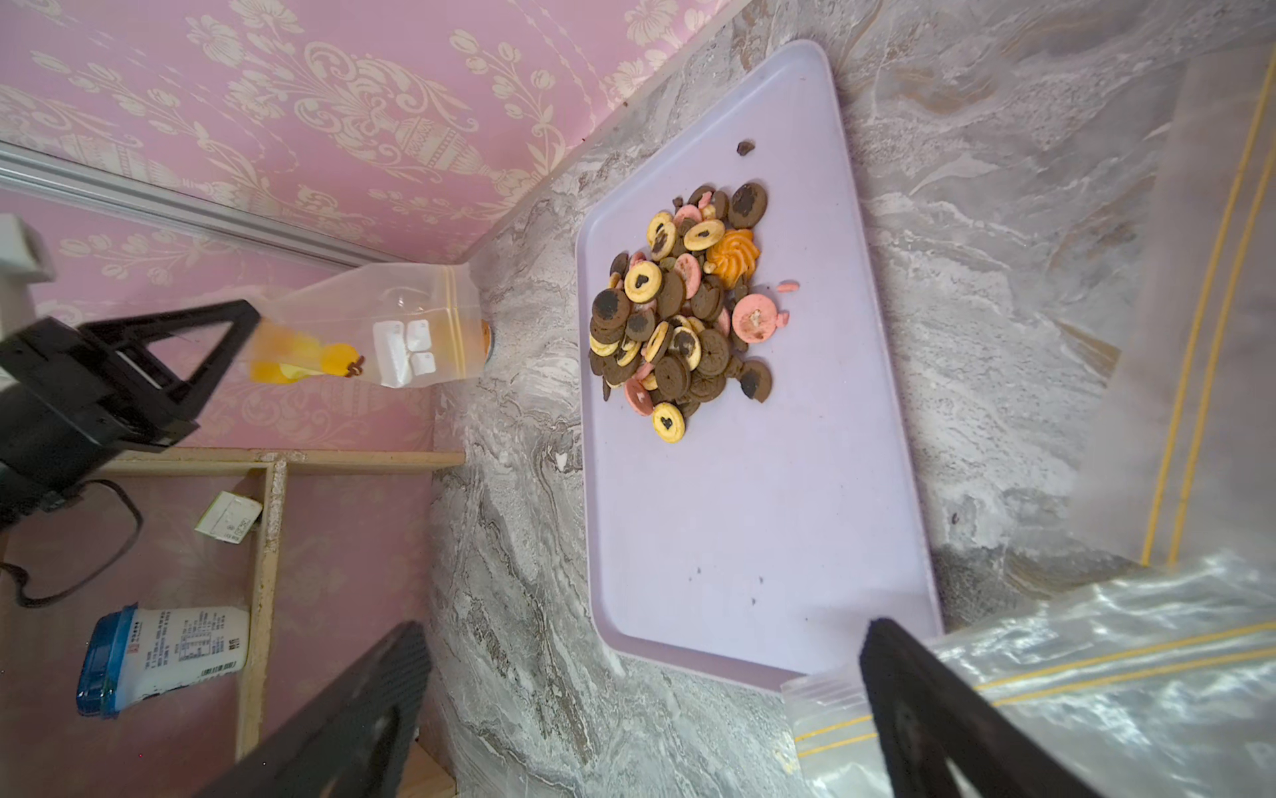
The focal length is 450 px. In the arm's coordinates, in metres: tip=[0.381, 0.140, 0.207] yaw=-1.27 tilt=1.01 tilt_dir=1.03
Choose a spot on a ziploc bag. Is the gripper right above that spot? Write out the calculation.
Ziploc bag: pixel (1132, 671)
Where the gripper would land: (919, 563)
Offset right in the image ≈ 0.069 m
Offset up in the image ≈ -0.021 m
Image right, in the arm's axes = (cos(yaw), sin(yaw)) = (cos(-1.27), sin(-1.27)) = (0.296, -0.955)
Image up, in the arm's axes = (-sin(yaw), cos(yaw)) = (0.955, 0.296)
Move = offset right * image right + offset up * image up = 0.069 * (0.296, -0.955) + (-0.021) * (0.955, 0.296) = (0.000, -0.072) m
Target = tip + move = (0.381, 0.140) + (0.000, -0.072) = (0.381, 0.068) m
Length of the move = sqrt(0.000^2 + (-0.072)^2) = 0.072 m
Lined up (within 0.02 m)? 0.072 >= 0.02, so no
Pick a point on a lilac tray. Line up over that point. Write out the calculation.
Lilac tray: pixel (755, 533)
Where the gripper would land: (919, 563)
Offset right in the image ≈ -0.094 m
Offset up in the image ≈ 0.008 m
Image right, in the arm's axes = (cos(yaw), sin(yaw)) = (cos(-1.27), sin(-1.27)) = (0.296, -0.955)
Image up, in the arm's axes = (-sin(yaw), cos(yaw)) = (0.955, 0.296)
Move = offset right * image right + offset up * image up = -0.094 * (0.296, -0.955) + 0.008 * (0.955, 0.296) = (-0.020, 0.092) m
Target = tip + move = (0.381, 0.140) + (-0.020, 0.092) = (0.361, 0.232) m
Length of the move = sqrt((-0.020)^2 + 0.092^2) = 0.094 m
Lined up before the move (within 0.02 m)? 0.094 >= 0.02, so no
